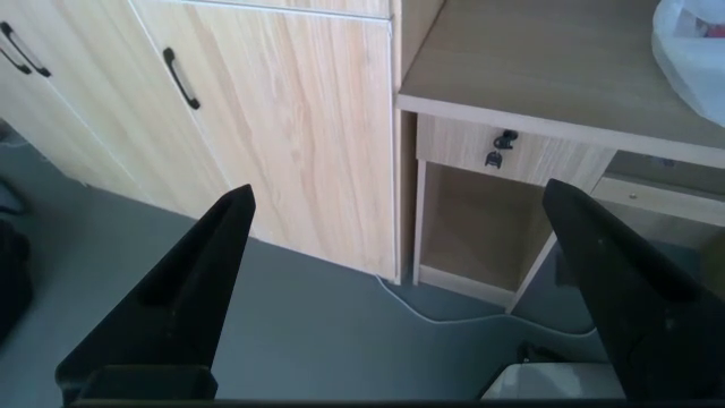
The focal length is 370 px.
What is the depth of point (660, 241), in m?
1.101
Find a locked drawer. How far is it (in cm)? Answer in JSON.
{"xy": [529, 158], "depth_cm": 57.8}
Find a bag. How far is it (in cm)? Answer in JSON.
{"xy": [688, 23], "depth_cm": 55.6}
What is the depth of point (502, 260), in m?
1.007
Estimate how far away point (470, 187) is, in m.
1.165
